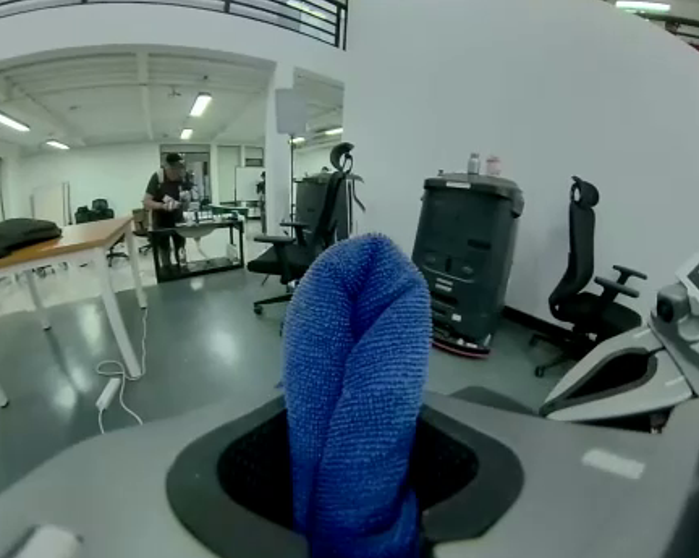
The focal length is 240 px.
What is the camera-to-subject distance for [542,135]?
1.34 m

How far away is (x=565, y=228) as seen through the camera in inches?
55.44

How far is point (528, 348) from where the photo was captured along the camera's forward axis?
4.875ft

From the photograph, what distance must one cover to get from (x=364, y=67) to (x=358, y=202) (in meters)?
1.74

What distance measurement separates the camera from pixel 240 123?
450.7 cm

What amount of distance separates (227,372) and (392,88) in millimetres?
2924

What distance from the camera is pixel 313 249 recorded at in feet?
4.84

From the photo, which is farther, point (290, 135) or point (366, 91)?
point (366, 91)

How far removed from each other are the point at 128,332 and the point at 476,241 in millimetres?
2315

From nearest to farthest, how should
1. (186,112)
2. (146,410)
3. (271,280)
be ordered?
(146,410), (271,280), (186,112)

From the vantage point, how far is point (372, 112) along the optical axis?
2.41m

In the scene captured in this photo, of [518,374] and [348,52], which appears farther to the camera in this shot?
[348,52]

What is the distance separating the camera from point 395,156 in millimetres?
2323

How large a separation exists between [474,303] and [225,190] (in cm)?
600.9

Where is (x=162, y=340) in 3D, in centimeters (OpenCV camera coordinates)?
(-121.3, 41.3, 133.1)

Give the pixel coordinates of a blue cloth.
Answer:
(356, 414)

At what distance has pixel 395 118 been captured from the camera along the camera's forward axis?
2218 millimetres

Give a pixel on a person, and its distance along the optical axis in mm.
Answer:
(167, 186), 2079 mm

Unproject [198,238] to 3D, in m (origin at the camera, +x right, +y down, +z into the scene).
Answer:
(-1.606, -0.423, 2.309)
